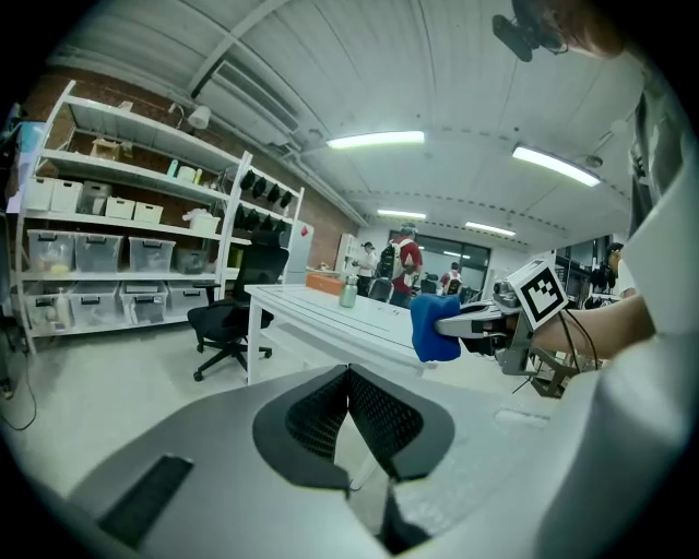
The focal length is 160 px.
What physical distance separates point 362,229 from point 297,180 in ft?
10.051

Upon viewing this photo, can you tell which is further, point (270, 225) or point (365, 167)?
point (365, 167)

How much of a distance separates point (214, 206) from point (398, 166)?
2988 mm

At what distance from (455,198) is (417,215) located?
38.83 inches

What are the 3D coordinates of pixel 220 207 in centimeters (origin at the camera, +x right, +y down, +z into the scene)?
(-171.4, -98.3, 178.1)

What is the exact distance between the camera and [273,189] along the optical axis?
1.857m

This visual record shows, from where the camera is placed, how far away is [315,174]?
9.135 ft

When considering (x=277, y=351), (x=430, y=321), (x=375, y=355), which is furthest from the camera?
(x=277, y=351)

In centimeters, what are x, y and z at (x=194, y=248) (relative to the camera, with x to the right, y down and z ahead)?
(-195.8, -42.1, 164.6)

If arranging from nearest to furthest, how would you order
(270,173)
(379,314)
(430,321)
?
(430,321) → (379,314) → (270,173)

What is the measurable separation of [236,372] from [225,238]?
1.348 metres

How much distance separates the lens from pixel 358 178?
335.2 centimetres

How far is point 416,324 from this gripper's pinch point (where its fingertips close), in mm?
177

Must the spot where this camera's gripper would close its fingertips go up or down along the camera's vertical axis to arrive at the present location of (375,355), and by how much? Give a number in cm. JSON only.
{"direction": "down", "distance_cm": 15.1}

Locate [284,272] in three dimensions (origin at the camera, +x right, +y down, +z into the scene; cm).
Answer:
(-97.5, -13.5, 243.3)

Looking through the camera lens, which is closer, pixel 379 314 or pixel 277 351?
pixel 379 314

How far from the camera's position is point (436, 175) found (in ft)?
8.147

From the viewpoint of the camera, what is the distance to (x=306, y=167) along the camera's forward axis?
257.4cm

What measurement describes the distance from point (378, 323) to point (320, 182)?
334.6 cm

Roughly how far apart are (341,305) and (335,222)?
426.4 cm

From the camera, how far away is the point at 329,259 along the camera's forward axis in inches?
185.21

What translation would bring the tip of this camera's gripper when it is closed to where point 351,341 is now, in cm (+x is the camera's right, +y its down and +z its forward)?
(0.0, 12.0, 34.9)

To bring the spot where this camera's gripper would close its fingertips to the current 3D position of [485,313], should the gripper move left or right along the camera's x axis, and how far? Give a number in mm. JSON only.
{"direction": "right", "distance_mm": 184}

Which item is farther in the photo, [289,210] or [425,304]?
[289,210]

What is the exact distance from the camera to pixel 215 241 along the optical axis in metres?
1.881

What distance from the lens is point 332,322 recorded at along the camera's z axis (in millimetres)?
503

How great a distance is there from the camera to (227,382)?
913mm
